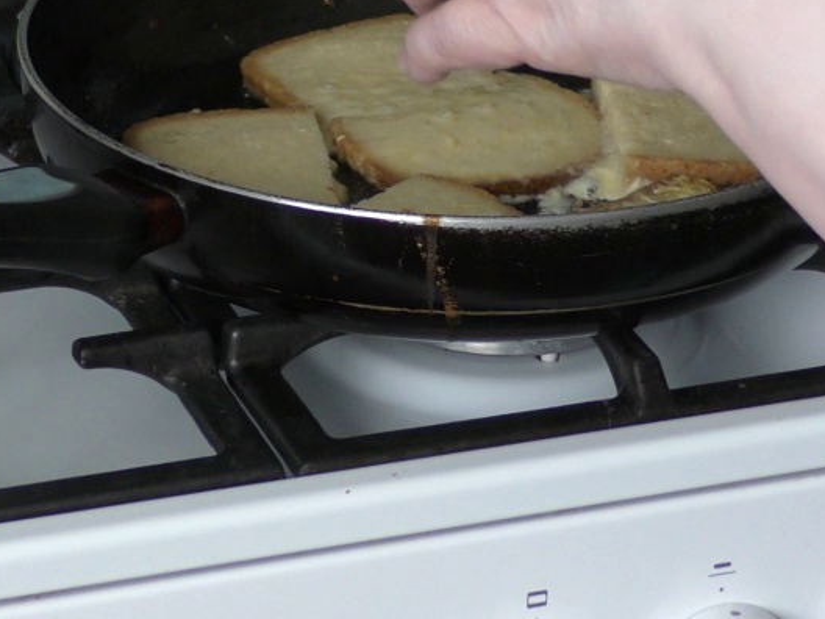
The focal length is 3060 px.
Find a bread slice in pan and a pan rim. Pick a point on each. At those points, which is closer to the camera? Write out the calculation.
Bread slice in pan: pixel (427, 114), depth ~ 116.8 cm
Pan rim: pixel (291, 200), depth ~ 95.8 cm
Comparison: 95.8 < 116.8
Closer to the camera: pan rim
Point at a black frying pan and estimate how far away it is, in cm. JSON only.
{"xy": [221, 233], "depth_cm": 97.6}
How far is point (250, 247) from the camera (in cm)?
97.3
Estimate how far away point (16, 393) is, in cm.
101.3
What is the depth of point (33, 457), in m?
0.984
